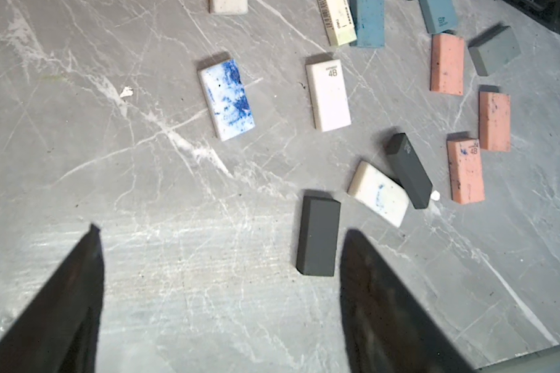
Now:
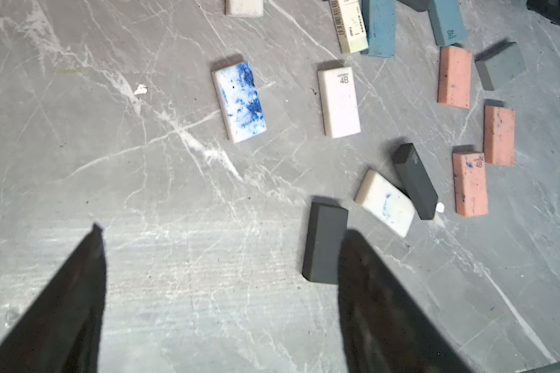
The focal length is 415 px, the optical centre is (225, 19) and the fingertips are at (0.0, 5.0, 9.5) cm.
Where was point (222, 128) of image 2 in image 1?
[210, 126]
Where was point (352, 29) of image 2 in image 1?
[339, 22]
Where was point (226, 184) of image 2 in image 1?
[216, 182]
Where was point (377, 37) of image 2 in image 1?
[365, 28]
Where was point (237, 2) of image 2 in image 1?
[220, 0]
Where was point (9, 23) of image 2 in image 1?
out of view
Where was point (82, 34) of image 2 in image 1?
[65, 39]
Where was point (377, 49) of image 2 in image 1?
[366, 40]
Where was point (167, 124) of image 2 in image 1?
[154, 125]
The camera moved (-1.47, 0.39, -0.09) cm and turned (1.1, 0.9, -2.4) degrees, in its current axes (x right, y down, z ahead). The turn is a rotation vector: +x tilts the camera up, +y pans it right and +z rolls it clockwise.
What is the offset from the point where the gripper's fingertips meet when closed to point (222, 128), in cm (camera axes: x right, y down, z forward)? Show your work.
Match in image 1: (210, 126)
Lens distortion: small
Corrected for the turn = (210, 126) rotated by (-1.1, -0.9, 2.4) degrees = (199, 134)
Parallax in x = 199 - 222 = -23 px
Pixels from centre = 199 - 225 = -26 px
Depth = (focal length · move right - pixels from centre · move ahead) / parallax = (415 · (-1.47) - (-26) · (-0.09)) / (-23) = (-610.05 - 2.34) / (-23) = -612.39 / (-23) = 26.6 cm
Right of the camera ≈ -0.2 cm
Down from the camera ≈ 6.5 cm
From the fingertips = (right, down, depth) - fingertips = (-0.2, 6.5, 26.6) - (0.0, 5.0, 9.5) = (-0.2, 1.5, 17.1) cm
Between the fingers? no
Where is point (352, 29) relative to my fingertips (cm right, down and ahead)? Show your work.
Match in image 1: (339, 22)
Lens distortion: small
Corrected for the turn = (339, 22) rotated by (-1.1, -0.9, 2.4) degrees = (332, 35)
Parallax in x = 332 - 352 = -20 px
Pixels from centre = 332 - 225 = 107 px
Depth = (focal length · move right - pixels from centre · move ahead) / parallax = (415 · (-1.47) - 107 · (-0.09)) / (-20) = (-610.05 - (-9.63)) / (-20) = -600.42 / (-20) = 30.0 cm
Right of the camera = (x - centre x) · depth / focal length = (352 - 225) · 30.0 / 415 = 9.2 cm
Down from the camera = (y - centre y) · depth / focal length = (29 - 19) · 30.0 / 415 = 0.7 cm
From the fingertips = (right, down, depth) - fingertips = (9.2, 0.7, 30.0) - (0.0, 5.0, 9.5) = (9.2, -4.3, 20.5) cm
Between the fingers? no
